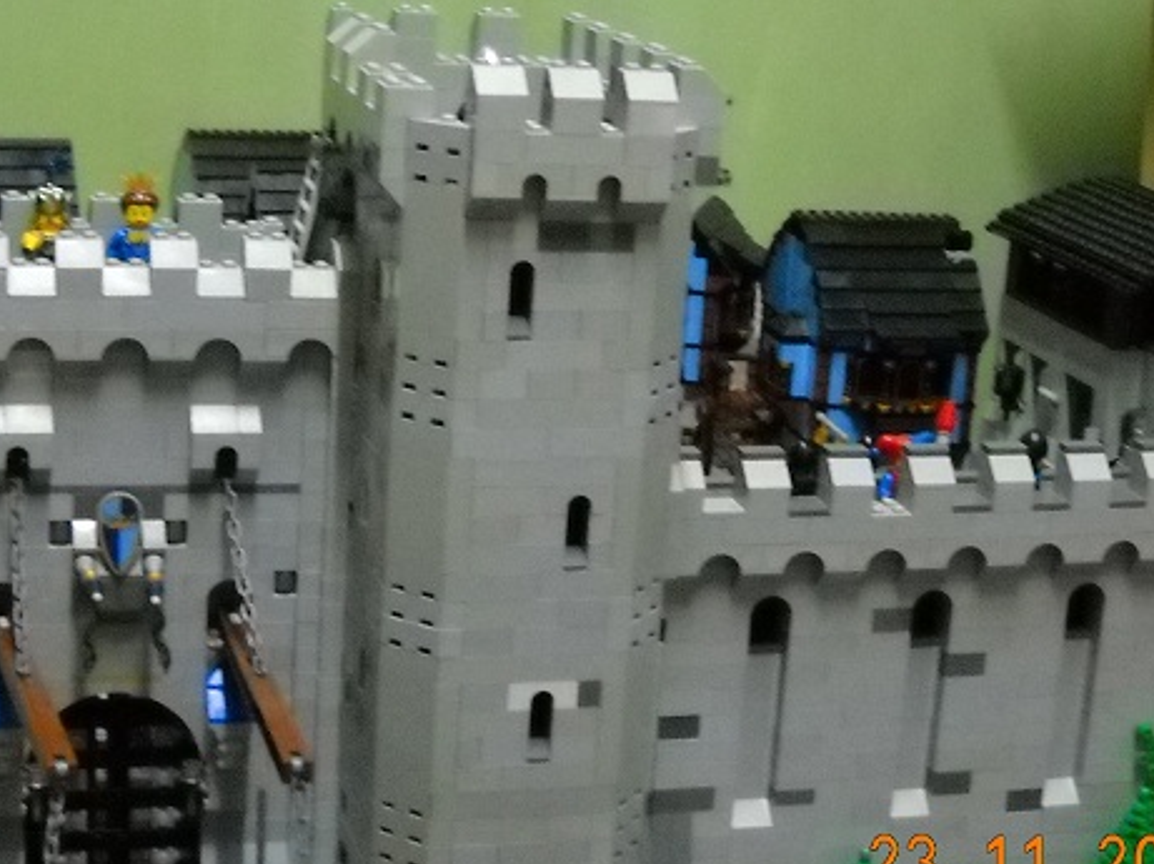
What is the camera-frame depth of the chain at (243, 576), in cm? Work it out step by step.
Edge pixels: (225, 480), (256, 668)
True size across the line of sight: about 6.6 cm
Apparent size = sqrt((256 - 225)^2 + (668 - 480)^2) = 191 px
Focal length: about 2370 px
Distance = focal length * true size / apparent size = 2370 * 6.6 / 191 = 81.9 cm
